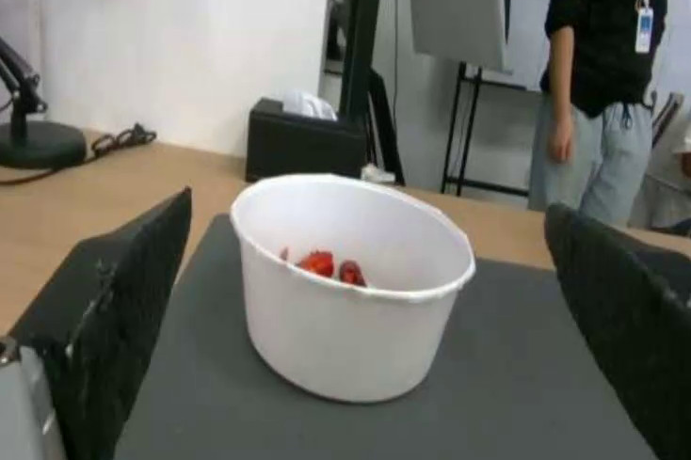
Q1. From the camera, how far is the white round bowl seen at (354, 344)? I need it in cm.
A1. It's roughly 37 cm from the lens.

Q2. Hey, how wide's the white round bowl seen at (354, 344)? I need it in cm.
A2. Around 19 cm, I'd say.

